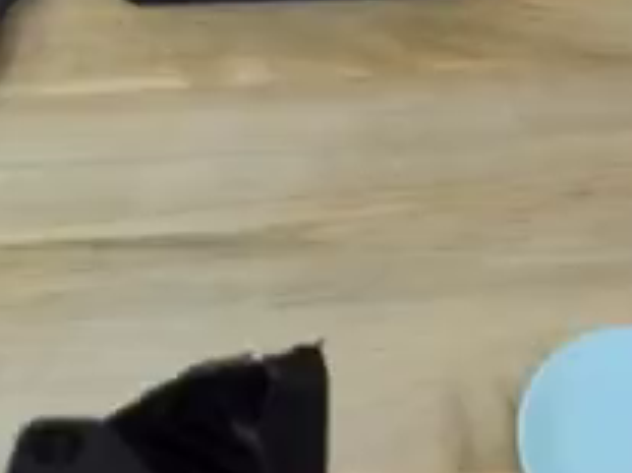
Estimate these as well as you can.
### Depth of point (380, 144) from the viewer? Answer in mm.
608 millimeters

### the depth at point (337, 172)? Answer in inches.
23.7 inches

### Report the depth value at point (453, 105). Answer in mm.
617 millimeters

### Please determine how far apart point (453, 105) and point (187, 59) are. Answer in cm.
15.3 centimeters

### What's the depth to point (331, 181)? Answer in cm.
59.9 centimeters

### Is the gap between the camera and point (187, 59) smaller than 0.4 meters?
Nope

